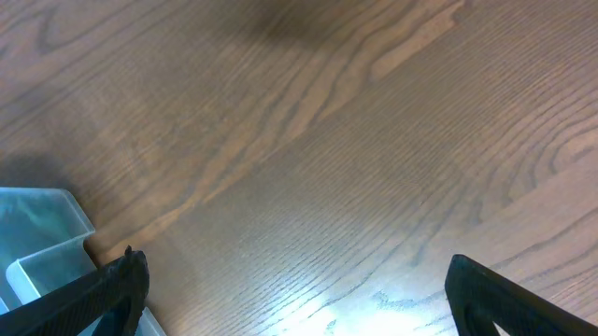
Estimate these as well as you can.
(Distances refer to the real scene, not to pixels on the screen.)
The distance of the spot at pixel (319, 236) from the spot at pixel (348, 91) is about 6.1 inches.
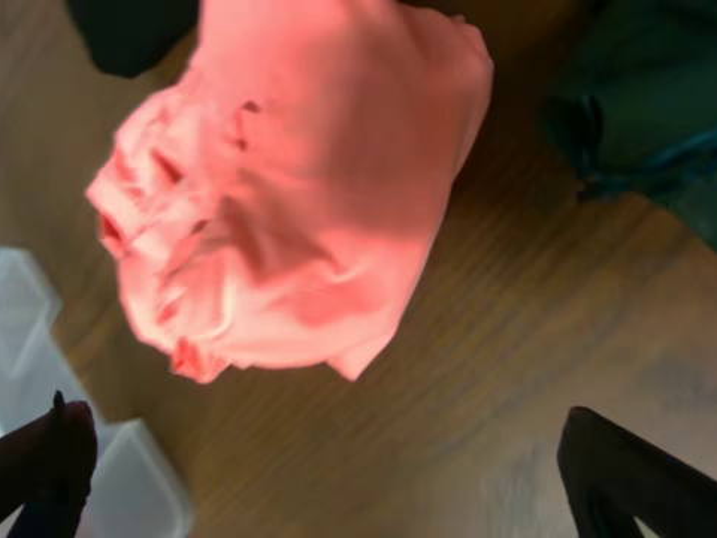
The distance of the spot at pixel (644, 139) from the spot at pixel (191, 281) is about 6.0 inches.
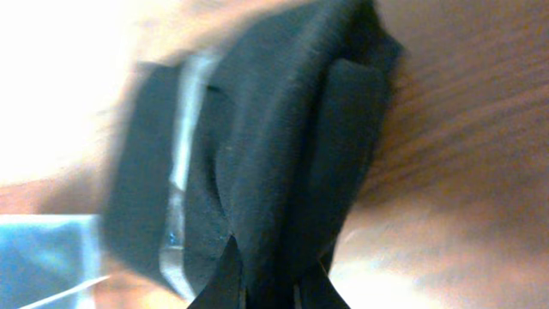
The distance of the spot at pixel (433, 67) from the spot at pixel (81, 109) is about 14.9 inches.
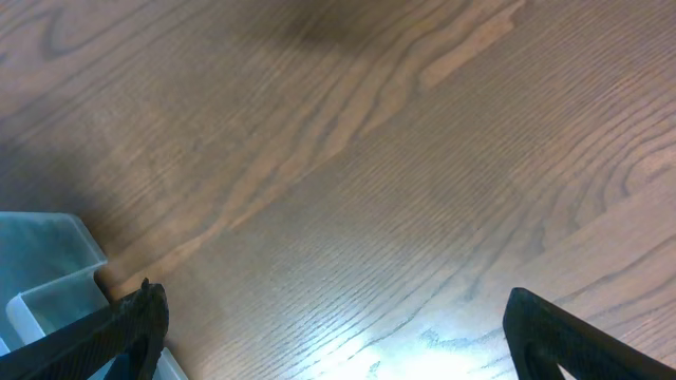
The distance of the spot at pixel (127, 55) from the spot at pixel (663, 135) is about 19.7 inches.
